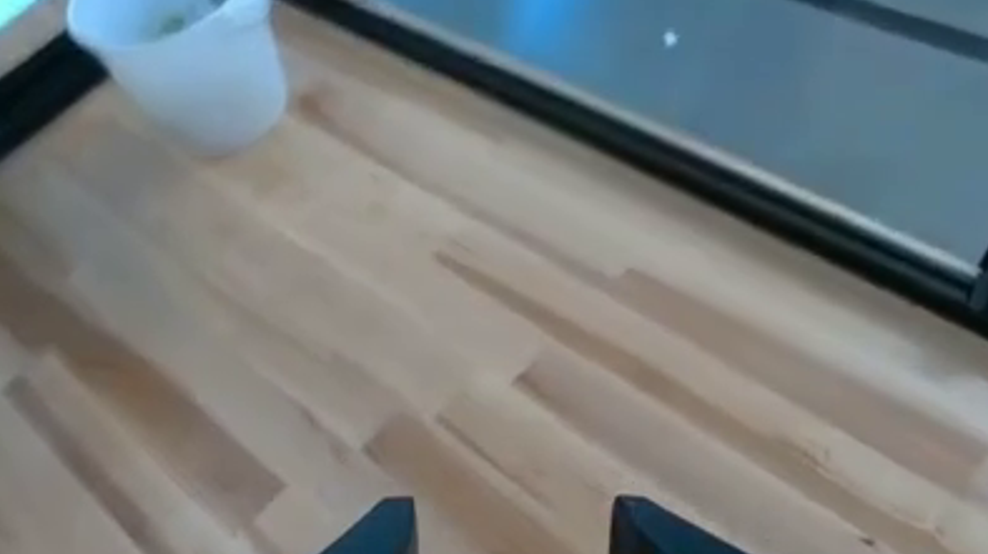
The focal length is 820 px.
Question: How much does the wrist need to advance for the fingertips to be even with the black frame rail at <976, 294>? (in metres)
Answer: about 0.343m

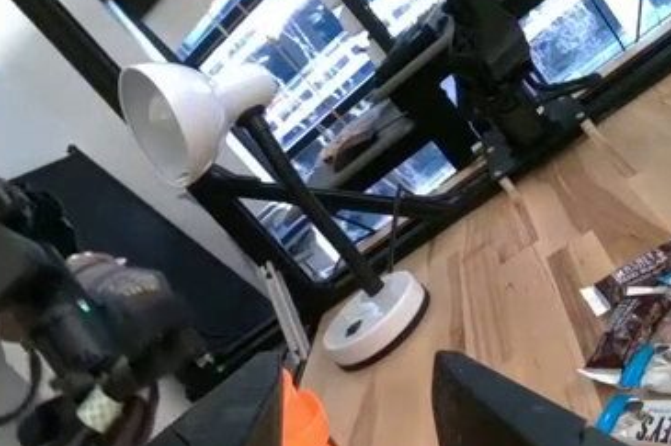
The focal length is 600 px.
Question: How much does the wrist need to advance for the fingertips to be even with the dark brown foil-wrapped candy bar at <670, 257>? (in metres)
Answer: about 0.264m

